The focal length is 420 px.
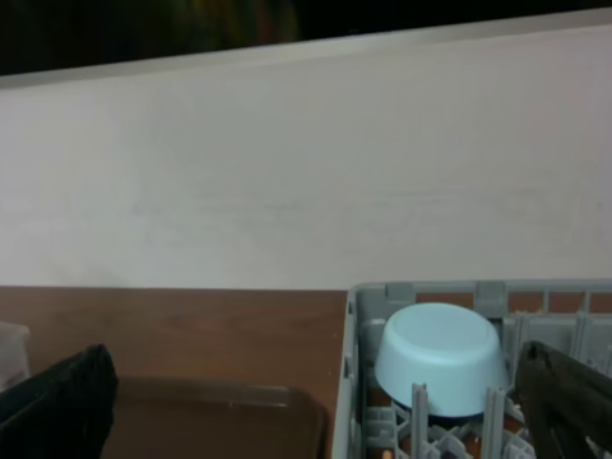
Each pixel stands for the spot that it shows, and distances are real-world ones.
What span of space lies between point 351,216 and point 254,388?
0.961ft

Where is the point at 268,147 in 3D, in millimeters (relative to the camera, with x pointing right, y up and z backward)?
(-56, 123, -620)

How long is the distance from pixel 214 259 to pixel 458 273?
1.275 feet

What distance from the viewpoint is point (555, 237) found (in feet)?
1.902

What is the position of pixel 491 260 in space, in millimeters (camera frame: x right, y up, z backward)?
(273, -46, -606)

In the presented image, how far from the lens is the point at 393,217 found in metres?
0.616

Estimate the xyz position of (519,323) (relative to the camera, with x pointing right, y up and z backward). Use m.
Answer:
(0.220, -0.097, -0.425)

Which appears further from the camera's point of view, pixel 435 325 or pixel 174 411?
pixel 174 411

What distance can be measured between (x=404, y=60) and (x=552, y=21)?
7.46 inches

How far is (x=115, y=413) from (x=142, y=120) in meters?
0.426

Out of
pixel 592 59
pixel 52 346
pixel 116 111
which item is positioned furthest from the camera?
pixel 116 111

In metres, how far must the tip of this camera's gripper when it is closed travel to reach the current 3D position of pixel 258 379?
0.409

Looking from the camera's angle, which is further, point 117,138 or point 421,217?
point 117,138

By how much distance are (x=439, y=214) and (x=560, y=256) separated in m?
0.180

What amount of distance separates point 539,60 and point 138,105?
57.2 cm

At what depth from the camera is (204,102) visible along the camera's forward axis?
61.9 cm

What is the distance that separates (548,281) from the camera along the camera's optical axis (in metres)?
0.424

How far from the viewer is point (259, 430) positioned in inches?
15.73

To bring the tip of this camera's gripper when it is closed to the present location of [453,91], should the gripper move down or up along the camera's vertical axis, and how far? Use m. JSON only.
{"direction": "up", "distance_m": 0.220}

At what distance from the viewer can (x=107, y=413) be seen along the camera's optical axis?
0.311ft

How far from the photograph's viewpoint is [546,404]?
0.085 metres

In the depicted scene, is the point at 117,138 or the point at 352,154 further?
the point at 117,138

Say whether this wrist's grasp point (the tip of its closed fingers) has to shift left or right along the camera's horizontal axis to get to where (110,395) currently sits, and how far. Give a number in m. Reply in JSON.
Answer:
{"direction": "left", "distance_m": 0.045}

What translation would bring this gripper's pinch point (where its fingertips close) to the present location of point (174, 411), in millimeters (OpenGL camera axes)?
(-139, -157, -339)

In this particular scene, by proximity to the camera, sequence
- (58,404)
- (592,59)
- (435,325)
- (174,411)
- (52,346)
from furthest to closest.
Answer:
(52,346), (592,59), (174,411), (435,325), (58,404)

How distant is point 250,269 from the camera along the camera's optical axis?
0.687 meters

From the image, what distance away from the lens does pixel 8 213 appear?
74.7 cm
